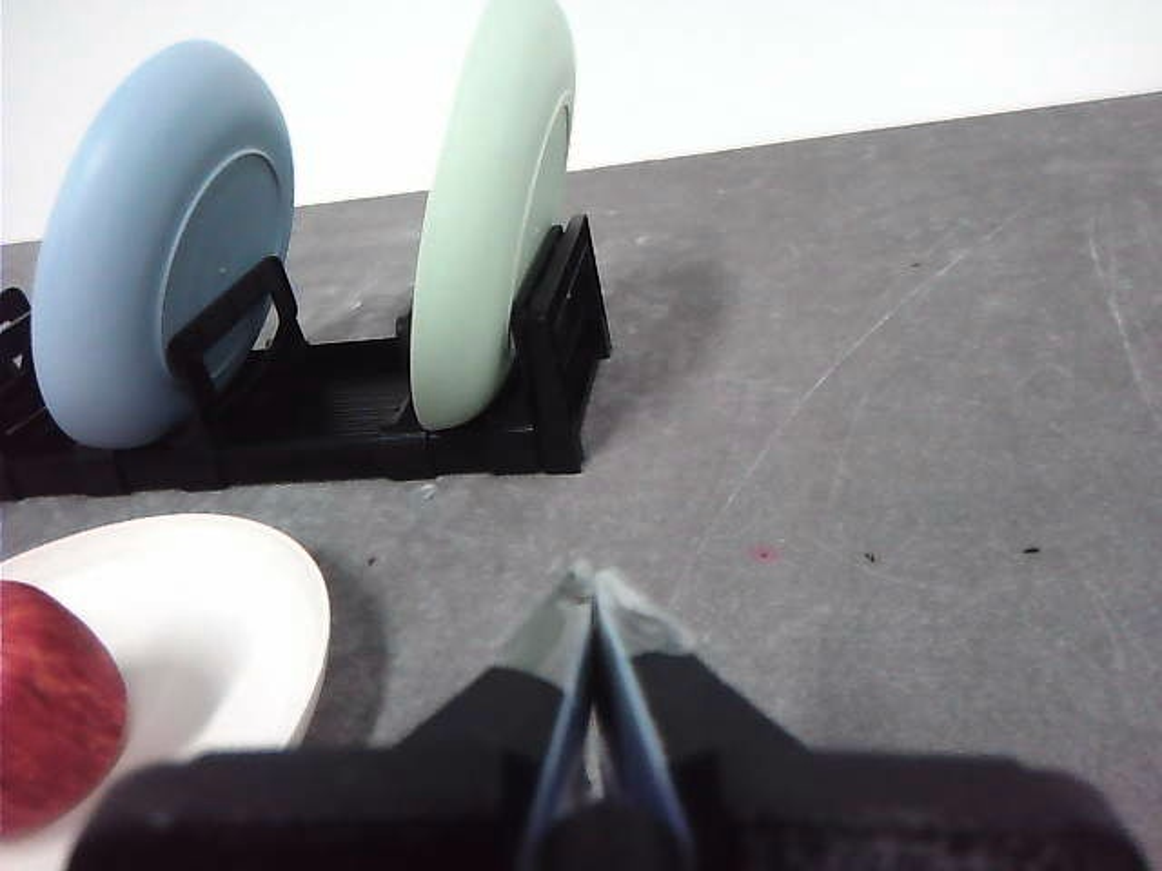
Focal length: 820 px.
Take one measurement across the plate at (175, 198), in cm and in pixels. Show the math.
Actual size ≈ 17.7 cm
Edges: (53, 414), (256, 74)
Apparent size = √((256 − 53)² + (414 − 74)²) = 396 px
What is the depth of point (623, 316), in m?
0.49
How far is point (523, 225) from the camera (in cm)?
30.9
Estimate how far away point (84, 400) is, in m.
0.34
